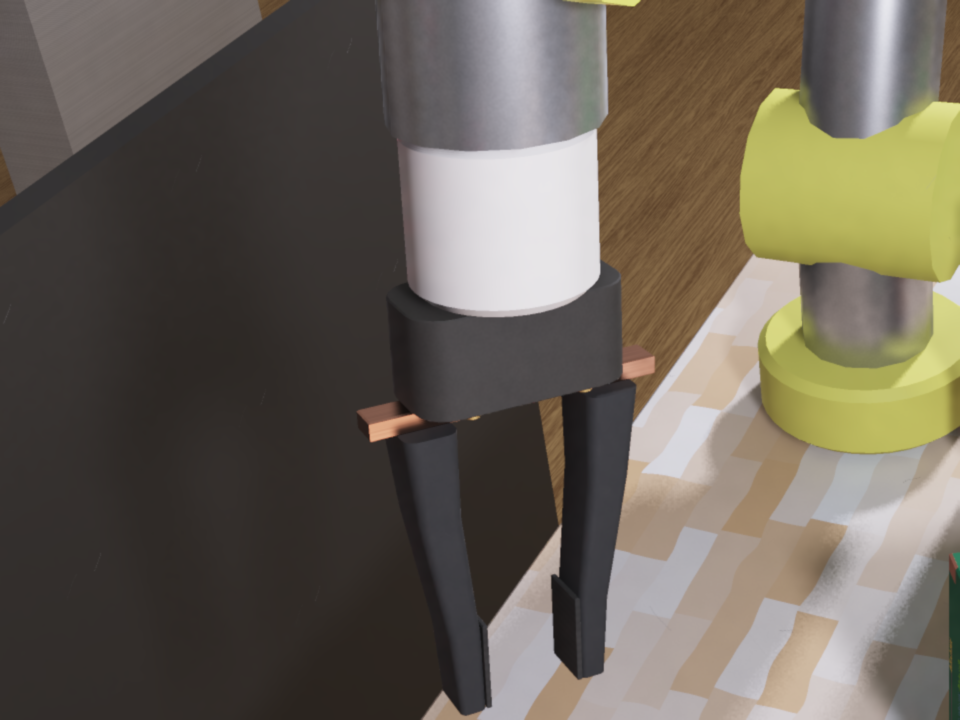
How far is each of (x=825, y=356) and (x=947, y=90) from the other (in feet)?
8.01

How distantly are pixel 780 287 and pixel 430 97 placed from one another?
0.49m

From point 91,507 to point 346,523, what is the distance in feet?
0.77

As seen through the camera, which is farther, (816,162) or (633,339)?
(633,339)

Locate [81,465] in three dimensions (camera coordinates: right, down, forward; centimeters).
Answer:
(-19.2, 5.1, 79.9)

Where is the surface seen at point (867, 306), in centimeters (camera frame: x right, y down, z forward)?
(16.7, -2.3, 71.5)

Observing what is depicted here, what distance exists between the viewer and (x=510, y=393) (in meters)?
0.45

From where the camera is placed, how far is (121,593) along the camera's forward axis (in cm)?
84.0

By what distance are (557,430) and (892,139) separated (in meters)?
1.68

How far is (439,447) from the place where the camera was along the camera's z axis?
44.9 cm

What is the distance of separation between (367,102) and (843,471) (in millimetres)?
384

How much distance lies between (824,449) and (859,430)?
24 mm

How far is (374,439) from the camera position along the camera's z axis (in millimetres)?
447

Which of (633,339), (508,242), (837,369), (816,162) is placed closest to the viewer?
(508,242)

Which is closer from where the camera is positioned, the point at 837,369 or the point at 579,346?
the point at 579,346

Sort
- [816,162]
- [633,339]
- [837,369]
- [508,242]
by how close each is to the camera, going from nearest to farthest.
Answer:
[508,242], [816,162], [837,369], [633,339]

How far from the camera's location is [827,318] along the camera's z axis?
2.390 feet

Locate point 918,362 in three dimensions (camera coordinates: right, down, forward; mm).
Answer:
(193, 1, 731)

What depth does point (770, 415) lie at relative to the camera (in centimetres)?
76.5

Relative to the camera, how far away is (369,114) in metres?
0.97

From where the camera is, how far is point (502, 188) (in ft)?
1.36

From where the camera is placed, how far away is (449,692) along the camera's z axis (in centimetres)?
49.5

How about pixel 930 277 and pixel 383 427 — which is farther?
pixel 930 277
